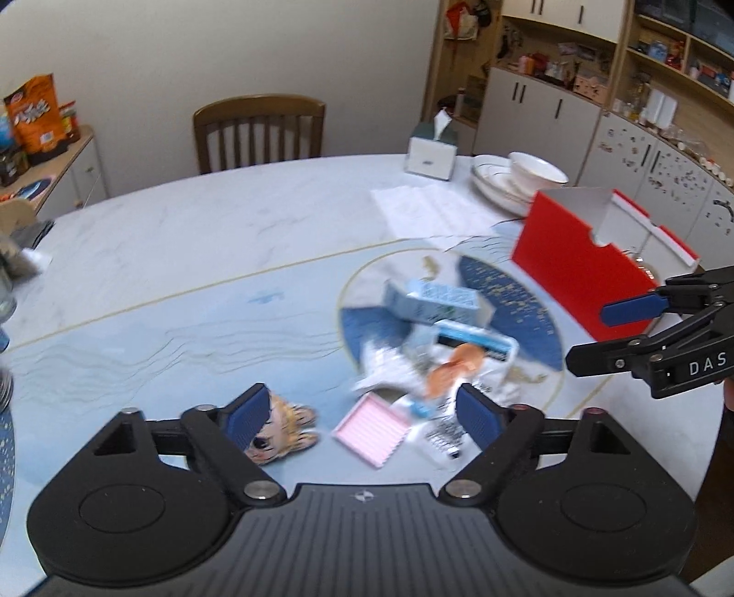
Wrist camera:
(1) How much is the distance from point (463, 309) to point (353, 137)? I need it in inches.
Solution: 46.8 inches.
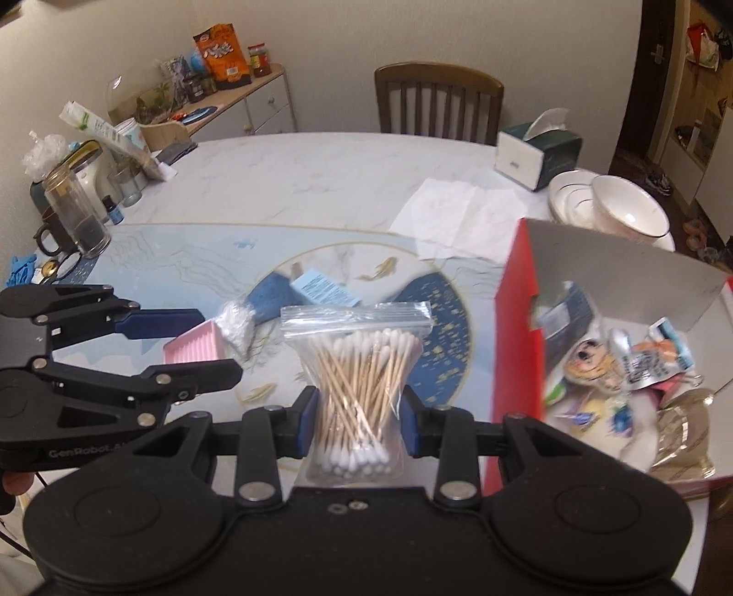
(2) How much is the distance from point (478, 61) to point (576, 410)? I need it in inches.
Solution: 45.2 inches.
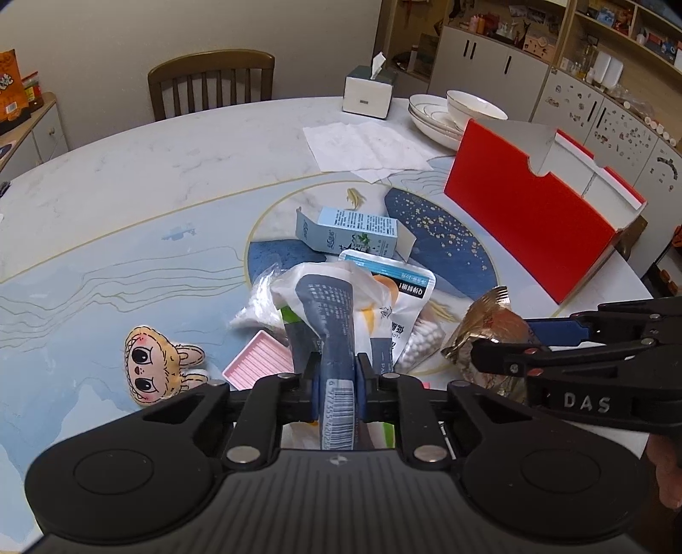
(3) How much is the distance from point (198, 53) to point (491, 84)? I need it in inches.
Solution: 76.2 inches.
